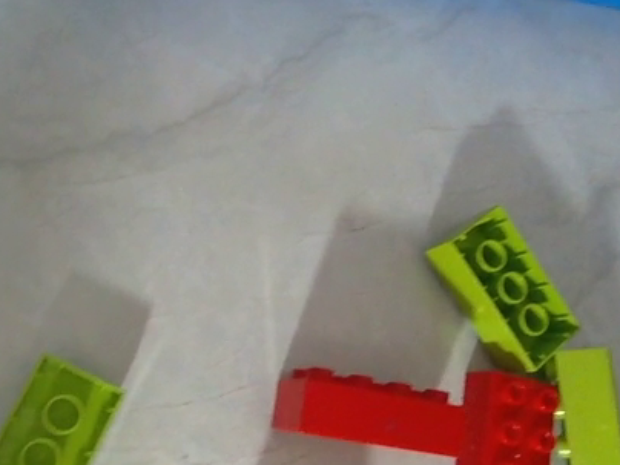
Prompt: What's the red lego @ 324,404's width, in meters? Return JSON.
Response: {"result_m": 0.021}

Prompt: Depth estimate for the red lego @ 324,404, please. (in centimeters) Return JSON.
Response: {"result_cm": 20.8}

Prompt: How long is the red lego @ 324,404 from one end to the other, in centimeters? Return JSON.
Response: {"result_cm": 6.8}

